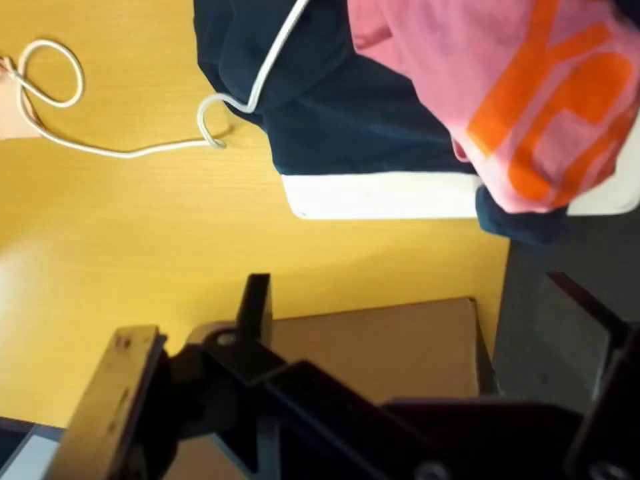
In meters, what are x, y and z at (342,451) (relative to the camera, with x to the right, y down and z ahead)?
(0.003, 0.033, 0.076)

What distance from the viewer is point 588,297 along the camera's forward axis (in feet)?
0.451

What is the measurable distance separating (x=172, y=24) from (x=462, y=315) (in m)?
0.474

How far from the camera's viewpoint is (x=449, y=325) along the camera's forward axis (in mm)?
605

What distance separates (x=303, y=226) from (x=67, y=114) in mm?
328

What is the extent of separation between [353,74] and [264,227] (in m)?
0.337

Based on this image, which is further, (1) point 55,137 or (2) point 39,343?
(2) point 39,343

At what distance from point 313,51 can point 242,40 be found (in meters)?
0.048

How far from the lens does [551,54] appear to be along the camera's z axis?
0.246m

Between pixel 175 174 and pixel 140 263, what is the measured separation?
0.185 meters

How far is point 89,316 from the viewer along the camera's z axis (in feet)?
2.785

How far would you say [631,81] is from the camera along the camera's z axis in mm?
252

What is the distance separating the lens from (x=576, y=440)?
7.5 centimetres

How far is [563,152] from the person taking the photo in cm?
27.0

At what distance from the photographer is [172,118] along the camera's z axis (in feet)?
1.910

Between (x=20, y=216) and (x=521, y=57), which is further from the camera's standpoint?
(x=20, y=216)

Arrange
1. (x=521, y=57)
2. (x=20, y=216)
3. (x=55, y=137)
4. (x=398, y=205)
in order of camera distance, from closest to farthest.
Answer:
(x=521, y=57), (x=398, y=205), (x=55, y=137), (x=20, y=216)

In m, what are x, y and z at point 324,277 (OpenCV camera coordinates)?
(0.006, 0.051, 0.672)

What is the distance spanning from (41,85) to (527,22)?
57.4cm

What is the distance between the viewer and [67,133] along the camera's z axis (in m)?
0.632

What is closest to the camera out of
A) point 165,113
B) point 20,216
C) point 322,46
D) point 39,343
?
point 322,46

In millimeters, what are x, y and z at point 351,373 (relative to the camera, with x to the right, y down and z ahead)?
(39, 163, 598)

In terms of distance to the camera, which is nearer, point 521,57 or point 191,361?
point 191,361
